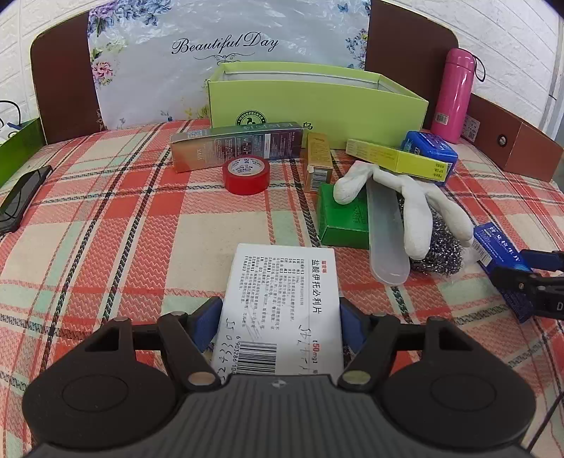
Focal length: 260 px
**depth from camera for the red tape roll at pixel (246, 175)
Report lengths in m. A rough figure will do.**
Maybe 0.24 m.

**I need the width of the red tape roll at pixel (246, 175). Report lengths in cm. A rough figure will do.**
My estimate is 4 cm.

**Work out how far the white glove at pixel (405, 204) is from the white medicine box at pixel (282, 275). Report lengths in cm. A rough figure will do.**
Just about 10 cm.

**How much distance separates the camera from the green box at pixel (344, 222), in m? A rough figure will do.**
Roughly 0.19 m from the viewpoint.

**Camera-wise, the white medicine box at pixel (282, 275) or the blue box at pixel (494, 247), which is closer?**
That would be the white medicine box.

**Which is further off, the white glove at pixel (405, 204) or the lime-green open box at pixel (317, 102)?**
It would be the lime-green open box.

